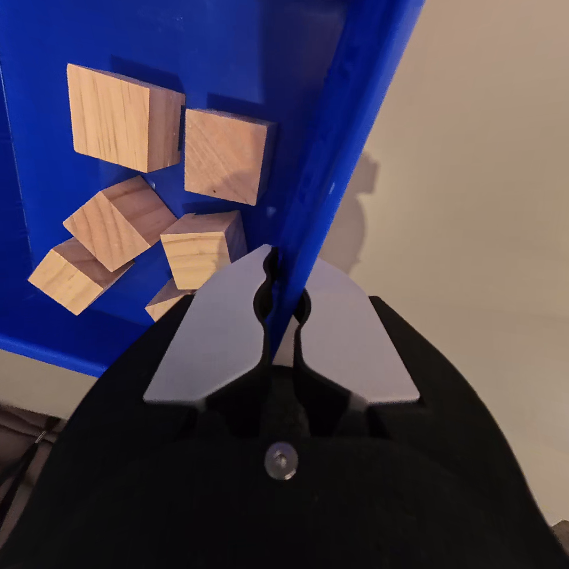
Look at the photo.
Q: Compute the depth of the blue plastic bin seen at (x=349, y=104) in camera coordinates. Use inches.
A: Approx. 3.2 in
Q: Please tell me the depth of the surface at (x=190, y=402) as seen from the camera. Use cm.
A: Approx. 6.6 cm
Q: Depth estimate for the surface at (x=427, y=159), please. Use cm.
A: Approx. 16.0 cm
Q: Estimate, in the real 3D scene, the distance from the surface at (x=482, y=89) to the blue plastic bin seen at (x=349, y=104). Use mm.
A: Approx. 111 mm
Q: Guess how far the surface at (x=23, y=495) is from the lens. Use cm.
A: Approx. 34.1 cm
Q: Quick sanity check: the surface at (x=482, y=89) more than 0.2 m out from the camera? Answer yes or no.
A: No
